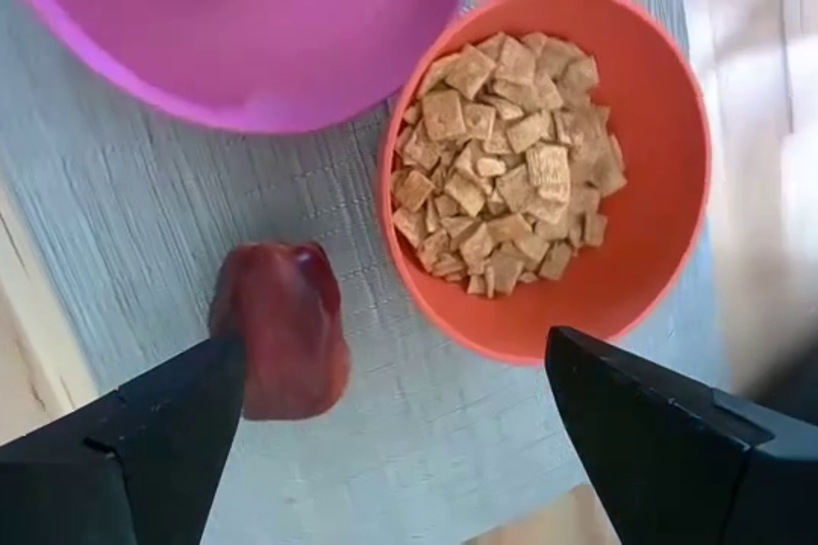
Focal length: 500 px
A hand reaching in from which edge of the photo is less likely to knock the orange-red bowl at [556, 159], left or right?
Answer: left
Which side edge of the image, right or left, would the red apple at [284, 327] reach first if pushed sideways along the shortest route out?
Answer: left
